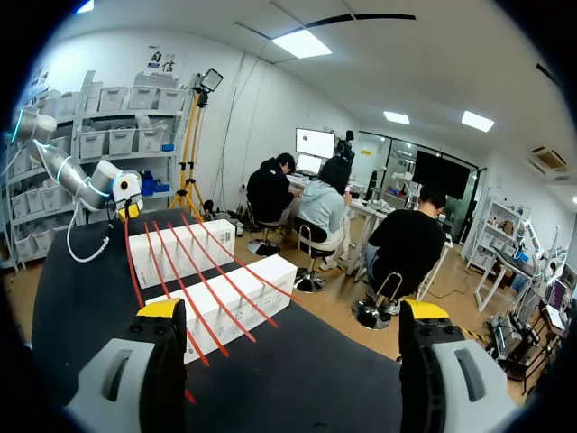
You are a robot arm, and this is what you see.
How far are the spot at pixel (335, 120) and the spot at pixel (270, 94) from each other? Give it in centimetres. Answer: 232.2
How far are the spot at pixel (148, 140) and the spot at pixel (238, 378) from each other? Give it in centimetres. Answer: 190.9
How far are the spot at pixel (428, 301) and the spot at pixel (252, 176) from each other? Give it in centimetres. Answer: 238.1
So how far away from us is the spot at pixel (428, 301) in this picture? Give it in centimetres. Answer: 164.3
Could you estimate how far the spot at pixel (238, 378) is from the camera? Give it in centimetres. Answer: 21.5
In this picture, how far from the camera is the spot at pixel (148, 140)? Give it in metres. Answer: 1.257
